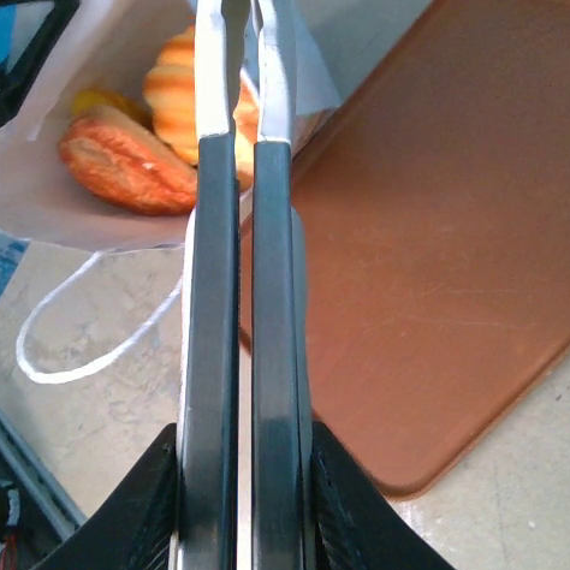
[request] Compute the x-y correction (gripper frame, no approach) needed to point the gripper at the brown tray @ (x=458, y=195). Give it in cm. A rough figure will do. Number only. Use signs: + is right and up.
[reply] +16, -3
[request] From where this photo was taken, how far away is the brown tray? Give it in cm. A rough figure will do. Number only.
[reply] 35
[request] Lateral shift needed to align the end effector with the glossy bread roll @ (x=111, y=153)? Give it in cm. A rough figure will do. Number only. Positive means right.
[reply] -10
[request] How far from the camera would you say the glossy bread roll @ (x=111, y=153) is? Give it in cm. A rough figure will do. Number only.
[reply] 35
